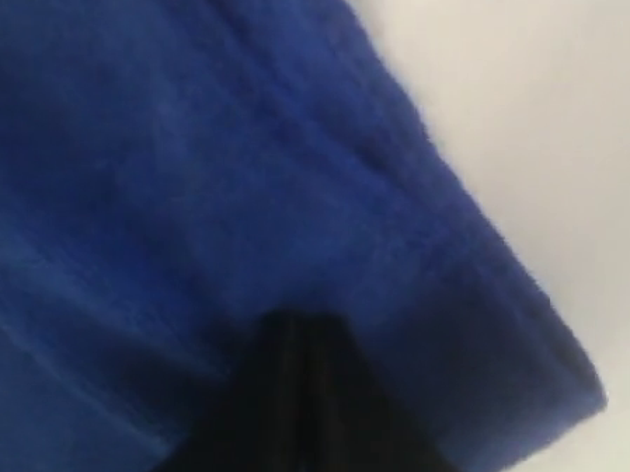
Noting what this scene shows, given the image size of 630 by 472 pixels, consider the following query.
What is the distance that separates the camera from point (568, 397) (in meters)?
0.118

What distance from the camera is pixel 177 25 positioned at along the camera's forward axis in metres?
0.089

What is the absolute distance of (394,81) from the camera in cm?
9.5

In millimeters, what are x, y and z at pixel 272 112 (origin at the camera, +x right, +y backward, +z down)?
(-6, -95, -17)

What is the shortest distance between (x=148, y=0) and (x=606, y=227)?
0.074 meters

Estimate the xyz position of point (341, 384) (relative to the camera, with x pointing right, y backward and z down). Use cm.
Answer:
(0.4, -9.3, 2.0)

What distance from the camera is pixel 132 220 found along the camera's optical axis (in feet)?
0.337

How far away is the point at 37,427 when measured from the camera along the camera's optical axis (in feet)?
0.398

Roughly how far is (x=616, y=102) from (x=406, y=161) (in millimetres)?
30

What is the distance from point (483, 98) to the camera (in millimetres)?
96

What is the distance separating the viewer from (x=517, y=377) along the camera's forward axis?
0.116 meters

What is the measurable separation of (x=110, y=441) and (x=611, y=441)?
0.087m

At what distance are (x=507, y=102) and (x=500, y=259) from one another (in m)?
0.025

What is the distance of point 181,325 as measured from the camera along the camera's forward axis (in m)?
0.110

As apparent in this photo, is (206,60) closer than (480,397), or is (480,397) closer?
(206,60)

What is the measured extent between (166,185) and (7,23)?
30 millimetres

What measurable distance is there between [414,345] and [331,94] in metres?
0.044

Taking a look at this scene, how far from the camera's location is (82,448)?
12.3cm

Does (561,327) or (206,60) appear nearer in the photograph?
(206,60)

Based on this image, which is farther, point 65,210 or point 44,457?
point 44,457

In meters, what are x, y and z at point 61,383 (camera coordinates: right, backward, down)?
(-0.042, -0.116, 0.024)
